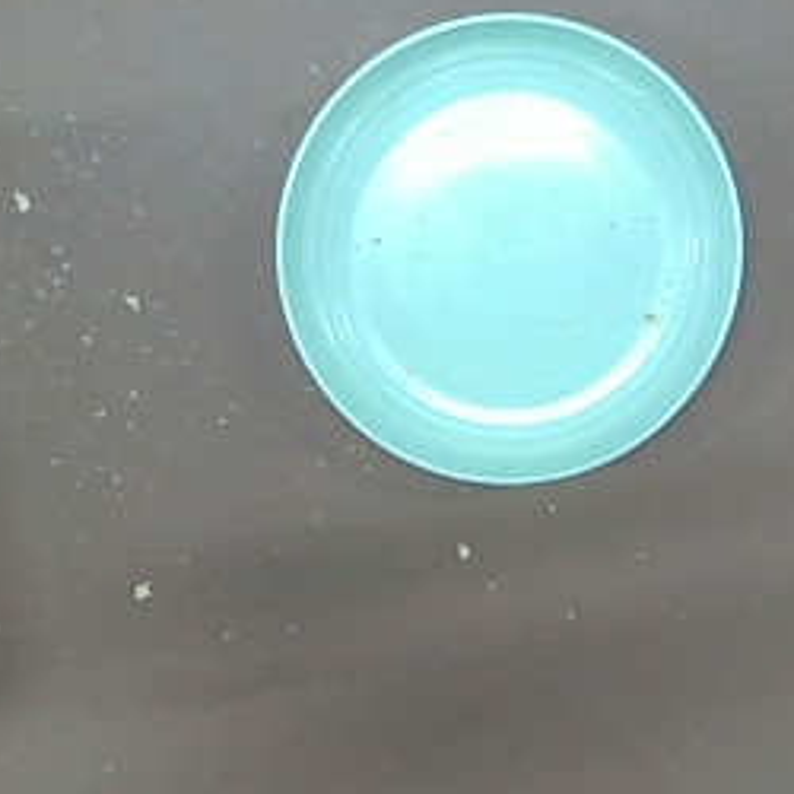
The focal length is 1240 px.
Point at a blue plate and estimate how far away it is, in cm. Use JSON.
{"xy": [509, 208], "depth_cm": 53.7}
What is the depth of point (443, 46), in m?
0.514
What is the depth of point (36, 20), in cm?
53.1
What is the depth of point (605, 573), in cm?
56.9
